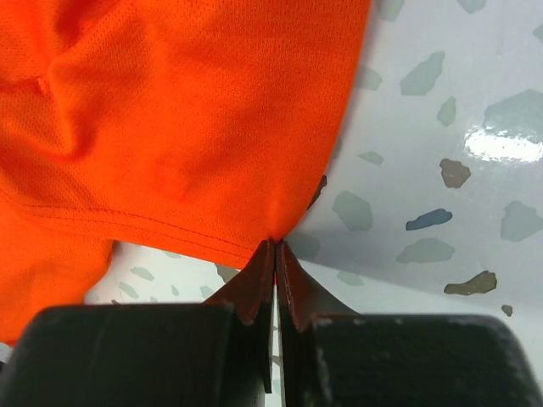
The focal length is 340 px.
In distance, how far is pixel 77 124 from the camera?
0.129m

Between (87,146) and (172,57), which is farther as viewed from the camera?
(87,146)

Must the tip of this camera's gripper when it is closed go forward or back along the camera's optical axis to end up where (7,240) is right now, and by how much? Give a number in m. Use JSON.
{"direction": "forward", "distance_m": 0.025}

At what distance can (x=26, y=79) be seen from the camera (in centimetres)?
12.8

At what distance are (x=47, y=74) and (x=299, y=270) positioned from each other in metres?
0.113

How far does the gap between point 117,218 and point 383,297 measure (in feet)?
0.414

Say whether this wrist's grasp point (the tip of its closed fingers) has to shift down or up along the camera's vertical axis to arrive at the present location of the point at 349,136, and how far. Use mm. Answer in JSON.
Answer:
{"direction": "up", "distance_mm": 42}

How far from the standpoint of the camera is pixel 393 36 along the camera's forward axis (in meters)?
0.094

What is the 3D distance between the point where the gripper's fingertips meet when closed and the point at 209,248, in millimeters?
31

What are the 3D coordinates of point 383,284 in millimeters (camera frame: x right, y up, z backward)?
(45, -32, -142)

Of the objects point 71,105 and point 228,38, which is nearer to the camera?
point 228,38

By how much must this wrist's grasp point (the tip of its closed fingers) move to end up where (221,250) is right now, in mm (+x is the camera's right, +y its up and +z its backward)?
(-25, -1, -5)

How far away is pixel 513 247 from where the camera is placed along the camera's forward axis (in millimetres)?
114

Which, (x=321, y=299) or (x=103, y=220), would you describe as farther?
(x=103, y=220)

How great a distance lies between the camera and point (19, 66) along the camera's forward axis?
4.96 inches

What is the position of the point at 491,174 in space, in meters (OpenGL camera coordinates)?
(0.067, 0.011, -0.104)

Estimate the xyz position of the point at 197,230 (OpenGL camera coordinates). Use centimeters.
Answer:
(-3.7, -1.0, -15.2)

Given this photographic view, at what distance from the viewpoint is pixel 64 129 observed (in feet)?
0.430

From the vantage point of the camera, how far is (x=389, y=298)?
145 mm

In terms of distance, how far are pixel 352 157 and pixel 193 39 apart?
65 mm

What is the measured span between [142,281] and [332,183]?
142 mm

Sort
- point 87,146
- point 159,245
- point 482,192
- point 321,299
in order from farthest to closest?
1. point 159,245
2. point 87,146
3. point 482,192
4. point 321,299

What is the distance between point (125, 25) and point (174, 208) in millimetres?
73

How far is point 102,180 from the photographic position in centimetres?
14.6

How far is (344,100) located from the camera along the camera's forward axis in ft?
0.347

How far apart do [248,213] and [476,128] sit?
8.7 cm

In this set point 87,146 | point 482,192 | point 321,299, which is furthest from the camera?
point 87,146
